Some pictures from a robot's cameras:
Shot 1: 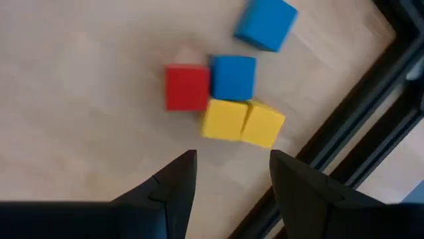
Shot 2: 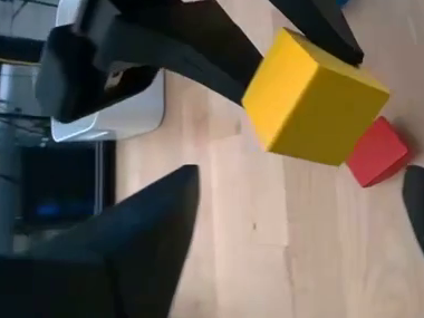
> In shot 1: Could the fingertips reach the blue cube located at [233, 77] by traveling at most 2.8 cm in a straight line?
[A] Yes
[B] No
[B]
